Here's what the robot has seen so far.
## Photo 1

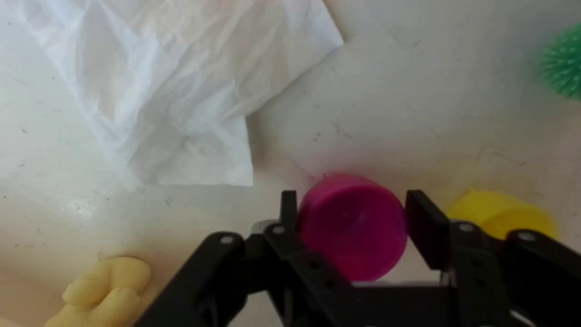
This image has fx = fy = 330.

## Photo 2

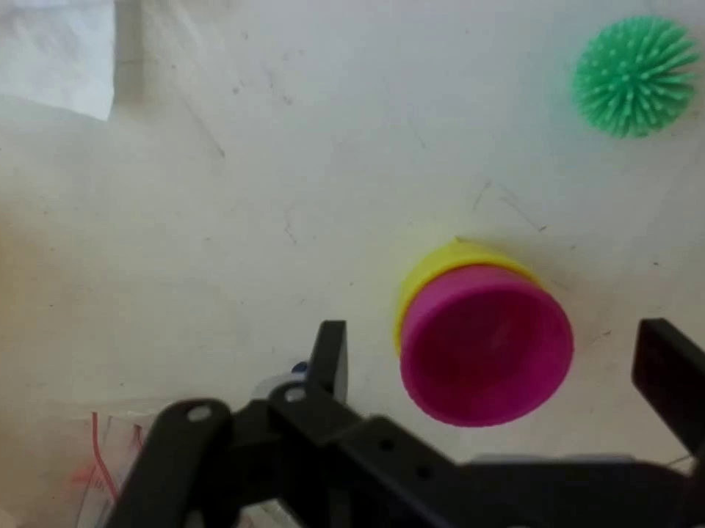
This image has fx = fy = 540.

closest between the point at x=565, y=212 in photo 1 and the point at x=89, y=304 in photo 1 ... The point at x=89, y=304 in photo 1.
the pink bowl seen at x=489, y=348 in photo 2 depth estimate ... 21 cm.
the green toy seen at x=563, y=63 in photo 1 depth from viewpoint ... 15 cm.
